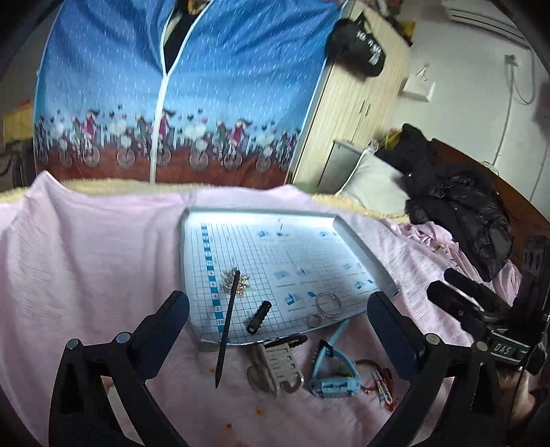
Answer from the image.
Query: In this picture, how far from the camera is the surface at (245, 273) in inches?
Result: 12.4 inches.
Query: What's the spatial distance between the surface at (410, 74) and the surface at (229, 317) in inches?
Result: Straight line: 75.3 inches.
Query: For this image, determine the depth of the surface at (271, 334). In inches, please.
Result: Close to 9.8 inches.
Query: What's the spatial distance between the surface at (271, 334) and the surface at (170, 288) in inches?
Result: That's roughly 5.6 inches.
Query: which one closer to camera, the surface at (289, 97) or the surface at (170, 288)?
Result: The surface at (170, 288) is nearer.
Query: distance camera the surface at (364, 364)
In inches, please.
Result: Around 8.9 inches.
Query: Is the surface at (229, 317) out past 4 inches from the camera?
Result: yes
